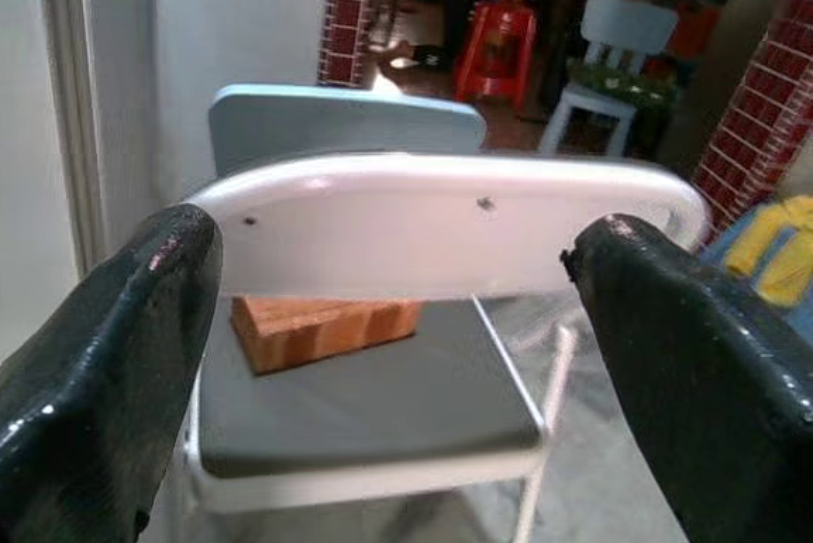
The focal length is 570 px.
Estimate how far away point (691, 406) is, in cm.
7.0
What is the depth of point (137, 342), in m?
0.07
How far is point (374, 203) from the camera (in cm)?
34.2
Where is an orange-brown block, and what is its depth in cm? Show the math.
Location: (319, 325)
Edges: (236, 335), (401, 339)
Apparent size = √((401 - 236)² + (339 - 335)²) = 165 px
True size ≈ 19.8 cm
Distance = focal length × true size / apparent size = 570 × 19.8 / 165 = 68.4 cm
